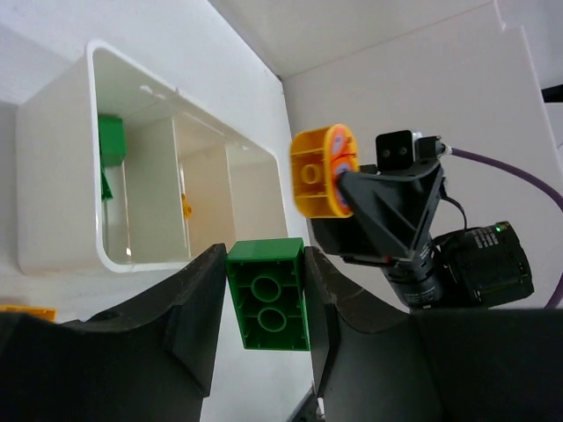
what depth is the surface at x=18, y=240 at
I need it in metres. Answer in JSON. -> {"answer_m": 0.226}
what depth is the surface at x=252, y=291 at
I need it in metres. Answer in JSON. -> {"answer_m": 0.138}
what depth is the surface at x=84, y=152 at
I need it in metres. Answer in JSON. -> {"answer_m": 0.192}
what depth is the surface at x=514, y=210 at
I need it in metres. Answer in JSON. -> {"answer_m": 0.706}
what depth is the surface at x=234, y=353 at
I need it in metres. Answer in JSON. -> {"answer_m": 0.433}
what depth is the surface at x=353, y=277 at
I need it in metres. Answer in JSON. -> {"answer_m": 0.825}
